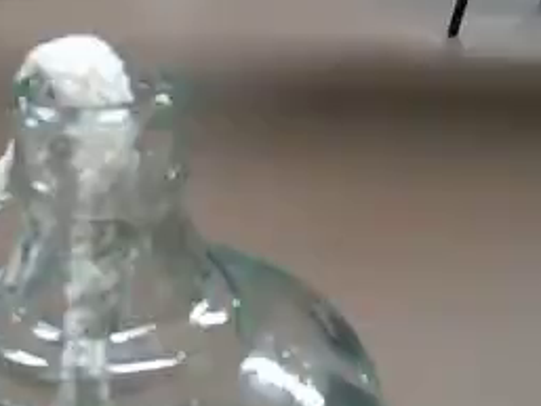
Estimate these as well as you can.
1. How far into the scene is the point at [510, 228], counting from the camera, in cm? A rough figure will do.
~27 centimeters
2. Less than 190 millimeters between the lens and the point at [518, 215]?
no
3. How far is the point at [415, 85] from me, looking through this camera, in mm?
~389 millimeters
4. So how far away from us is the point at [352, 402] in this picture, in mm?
~140 millimeters
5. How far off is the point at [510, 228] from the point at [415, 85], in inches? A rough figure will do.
~5 inches
